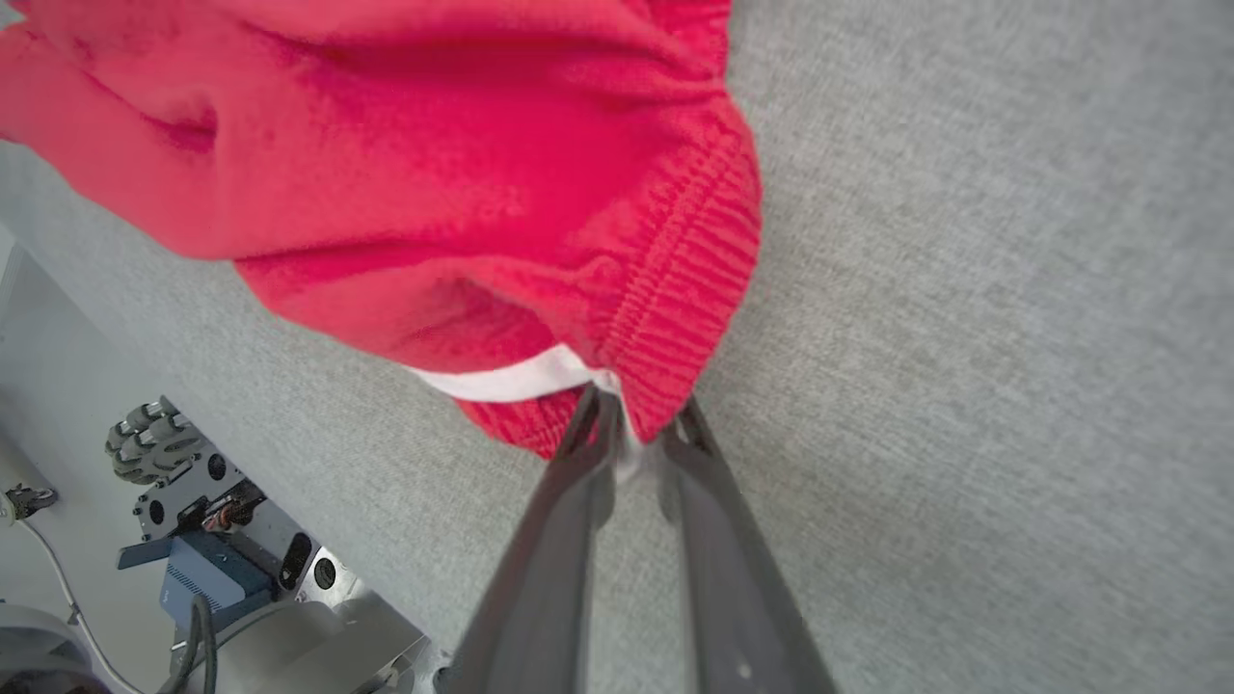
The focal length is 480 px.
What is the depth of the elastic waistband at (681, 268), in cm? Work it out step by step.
Physical span ~ 2.1 cm
Edge pixels: (647, 255), (743, 292)
Span in pixels = sqrt((743 - 647)**2 + (292 - 255)**2) = 103 px
Depth = focal length * physical span / span in pixels = 480 * 2.1 / 103 = 9.8 cm
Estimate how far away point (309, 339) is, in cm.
14.1
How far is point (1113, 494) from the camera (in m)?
0.09
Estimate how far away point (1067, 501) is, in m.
0.09
